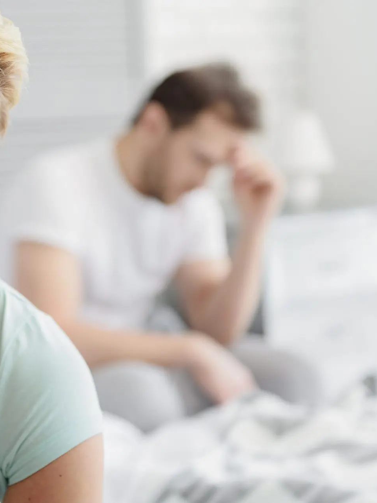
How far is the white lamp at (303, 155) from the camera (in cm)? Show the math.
Opposite edges: (299, 111), (313, 208)
Physical size ≈ 17.3 cm
Size in the image = √((313 − 299)² + (208 − 111)²) = 98 px
Focal length ≈ 2520 px
Depth = focal length × physical size / size in the image = 2520 × 17.3 / 98 = 444.9 cm
